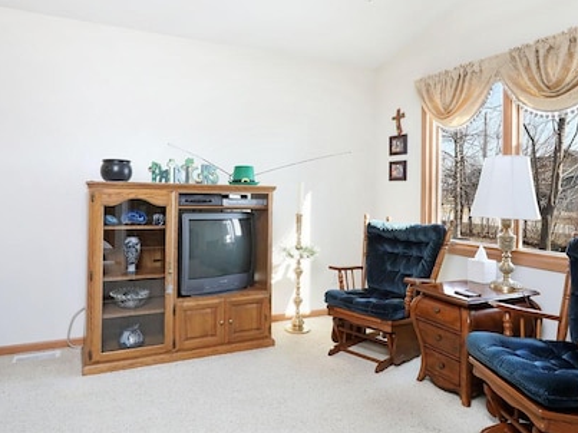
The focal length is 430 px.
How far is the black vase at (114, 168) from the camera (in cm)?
320.9
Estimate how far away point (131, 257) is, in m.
3.250
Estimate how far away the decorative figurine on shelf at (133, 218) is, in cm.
321.9
